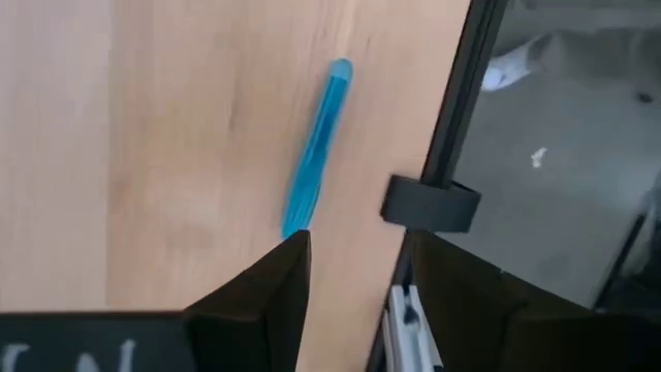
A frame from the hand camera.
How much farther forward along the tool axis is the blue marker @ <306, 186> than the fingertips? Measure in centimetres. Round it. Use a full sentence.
The fingertips would draw level with the blue marker @ <306, 186> after a forward move of 6 cm.
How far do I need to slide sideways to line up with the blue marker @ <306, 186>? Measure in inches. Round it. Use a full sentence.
Lining my fingers up with the blue marker @ <306, 186> takes a sideways move of 1 in to the left.
